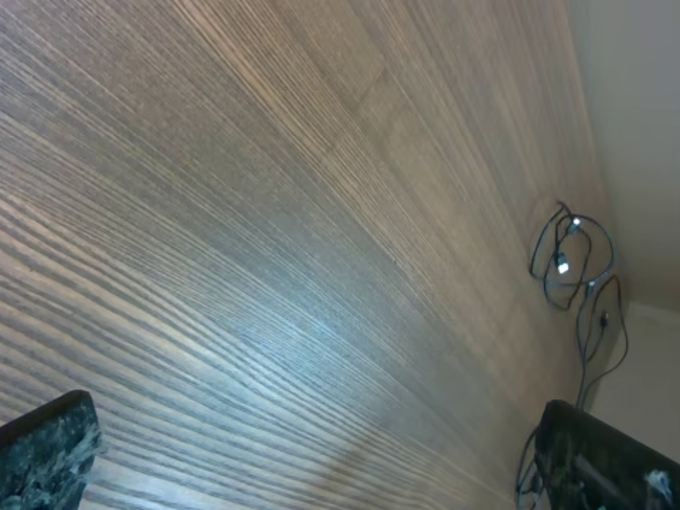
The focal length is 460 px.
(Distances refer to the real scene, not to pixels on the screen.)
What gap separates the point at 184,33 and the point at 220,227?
0.104 meters

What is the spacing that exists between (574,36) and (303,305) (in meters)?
0.490

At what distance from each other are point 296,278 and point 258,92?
123 millimetres

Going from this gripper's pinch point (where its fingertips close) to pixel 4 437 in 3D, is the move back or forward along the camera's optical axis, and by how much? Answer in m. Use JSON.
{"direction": "back", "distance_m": 0.027}

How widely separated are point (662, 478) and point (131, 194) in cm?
22.9

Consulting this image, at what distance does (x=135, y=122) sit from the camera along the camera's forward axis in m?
0.222

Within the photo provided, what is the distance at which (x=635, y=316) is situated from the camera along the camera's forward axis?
104.1 cm

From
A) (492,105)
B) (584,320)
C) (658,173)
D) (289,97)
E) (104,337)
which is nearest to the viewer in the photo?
(104,337)

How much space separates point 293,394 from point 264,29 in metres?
0.246

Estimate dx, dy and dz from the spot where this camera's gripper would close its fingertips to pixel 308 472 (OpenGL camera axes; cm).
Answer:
(-2.2, -14.2, -27.3)

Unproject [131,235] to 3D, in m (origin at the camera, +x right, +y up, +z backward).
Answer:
(-0.107, 0.010, -0.231)

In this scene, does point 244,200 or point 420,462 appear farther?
point 420,462

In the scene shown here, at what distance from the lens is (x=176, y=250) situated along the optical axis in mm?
250

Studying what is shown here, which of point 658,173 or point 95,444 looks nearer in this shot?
point 95,444

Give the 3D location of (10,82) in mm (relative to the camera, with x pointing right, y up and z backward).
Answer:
(-136, 71, -183)

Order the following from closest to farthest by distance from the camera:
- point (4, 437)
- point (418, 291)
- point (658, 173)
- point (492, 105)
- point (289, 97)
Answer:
point (4, 437) < point (289, 97) < point (418, 291) < point (492, 105) < point (658, 173)

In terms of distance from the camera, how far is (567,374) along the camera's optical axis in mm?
818

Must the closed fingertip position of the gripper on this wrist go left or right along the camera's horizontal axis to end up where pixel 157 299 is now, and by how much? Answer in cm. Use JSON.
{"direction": "left", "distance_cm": 9.6}

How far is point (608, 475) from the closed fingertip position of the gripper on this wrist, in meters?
0.052

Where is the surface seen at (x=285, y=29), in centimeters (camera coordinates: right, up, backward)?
(-3.3, 13.5, -27.2)

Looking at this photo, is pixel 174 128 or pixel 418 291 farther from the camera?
pixel 418 291

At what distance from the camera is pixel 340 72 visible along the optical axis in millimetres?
310

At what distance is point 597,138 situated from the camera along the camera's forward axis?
68.8 centimetres

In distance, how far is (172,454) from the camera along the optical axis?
0.274m

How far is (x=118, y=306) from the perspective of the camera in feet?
0.766

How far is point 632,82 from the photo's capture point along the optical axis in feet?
1.927

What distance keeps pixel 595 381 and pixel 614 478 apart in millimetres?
1055
